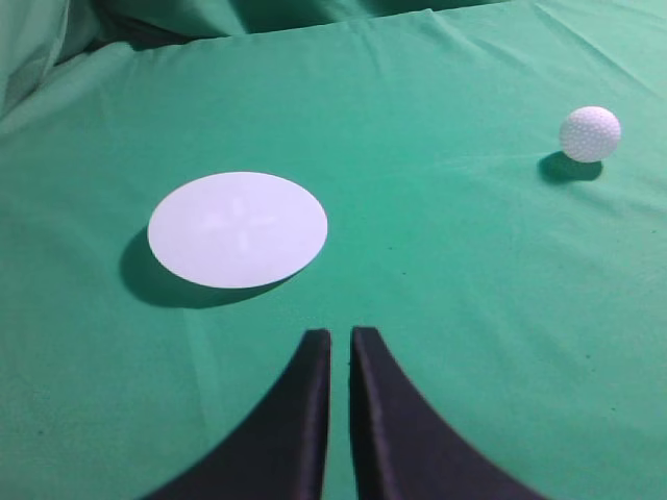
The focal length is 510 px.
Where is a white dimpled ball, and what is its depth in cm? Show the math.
Position in the image: (591, 129)
Endpoints: (590, 106), (590, 161)
Size in pixels = 161 − 106 = 55 px
Physical size ≈ 3.9 cm
Distance from the camera = focal length × physical size / size in pixels = 510 × 3.9 / 55 = 36.2 cm
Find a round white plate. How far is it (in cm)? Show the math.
Position in the image: (237, 229)
Endpoints: (148, 230), (326, 230)
Size in pixels = 326 − 148 = 178 px
Physical size ≈ 11.7 cm
Distance from the camera = focal length × physical size / size in pixels = 510 × 11.7 / 178 = 33.5 cm
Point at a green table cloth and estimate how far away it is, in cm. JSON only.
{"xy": [508, 275], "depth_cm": 30.1}
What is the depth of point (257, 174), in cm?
38.7
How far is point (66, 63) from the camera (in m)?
0.610
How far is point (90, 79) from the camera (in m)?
0.580
